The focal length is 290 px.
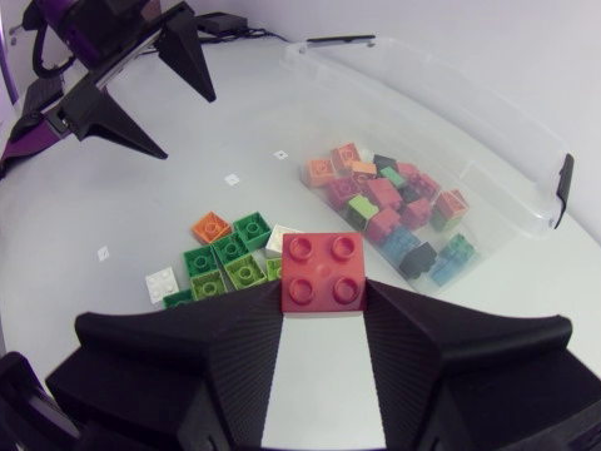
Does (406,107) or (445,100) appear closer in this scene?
(445,100)

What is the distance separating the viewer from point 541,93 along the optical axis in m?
0.341

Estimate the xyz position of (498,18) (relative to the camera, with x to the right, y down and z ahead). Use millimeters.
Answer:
(358, -384, 323)

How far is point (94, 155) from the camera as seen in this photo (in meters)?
0.394

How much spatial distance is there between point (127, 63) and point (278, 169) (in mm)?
252

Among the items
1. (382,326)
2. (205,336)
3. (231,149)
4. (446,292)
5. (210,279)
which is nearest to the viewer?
(205,336)

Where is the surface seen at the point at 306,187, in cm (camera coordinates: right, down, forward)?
(0.7, -5.0, 37.2)

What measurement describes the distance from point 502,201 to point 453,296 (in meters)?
0.183

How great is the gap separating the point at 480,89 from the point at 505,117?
4.4cm

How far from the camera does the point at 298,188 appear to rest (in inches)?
14.56

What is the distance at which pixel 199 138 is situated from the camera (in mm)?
427

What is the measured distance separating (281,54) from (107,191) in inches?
23.26

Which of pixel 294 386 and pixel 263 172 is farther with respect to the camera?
pixel 263 172

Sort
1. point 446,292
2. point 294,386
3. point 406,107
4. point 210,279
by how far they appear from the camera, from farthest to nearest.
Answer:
point 406,107 > point 446,292 > point 210,279 > point 294,386

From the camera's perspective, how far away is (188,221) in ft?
1.073

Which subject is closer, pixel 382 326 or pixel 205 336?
pixel 205 336

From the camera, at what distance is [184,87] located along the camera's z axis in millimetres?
544

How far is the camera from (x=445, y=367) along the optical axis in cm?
4.0

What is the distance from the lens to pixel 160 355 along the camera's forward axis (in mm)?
43

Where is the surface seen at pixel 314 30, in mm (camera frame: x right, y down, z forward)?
(29, -553, 675)

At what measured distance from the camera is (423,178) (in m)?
0.198

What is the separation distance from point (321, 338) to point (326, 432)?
0.300 ft

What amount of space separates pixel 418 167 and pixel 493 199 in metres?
0.068
